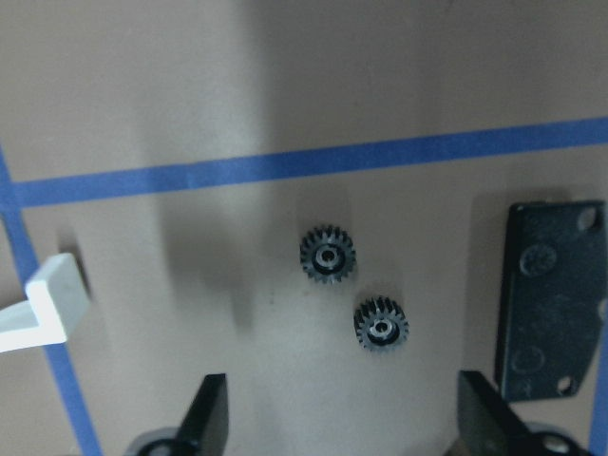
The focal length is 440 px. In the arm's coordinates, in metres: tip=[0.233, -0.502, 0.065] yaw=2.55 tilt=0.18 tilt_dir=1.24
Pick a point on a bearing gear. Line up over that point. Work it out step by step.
Bearing gear: pixel (328, 258)
Where the gripper would land: (332, 342)
Gap right in the picture ≈ -0.002 m
Gap up in the picture ≈ 0.041 m
Picture right, in the arm's axes = (cos(yaw), sin(yaw)) = (cos(2.55), sin(2.55)) = (-0.830, 0.558)
Picture up, in the arm's axes = (-sin(yaw), cos(yaw)) = (-0.558, -0.830)
Move = gap right * picture right + gap up * picture up = -0.002 * (-0.830, 0.558) + 0.041 * (-0.558, -0.830) = (-0.021, -0.035) m
Goal = tip + move = (0.233, -0.502) + (-0.021, -0.035) = (0.212, -0.537) m
Length of the move = sqrt((-0.021)^2 + (-0.035)^2) = 0.041 m
Lined up to begin with (within 0.02 m)? 0.041 >= 0.02, so no
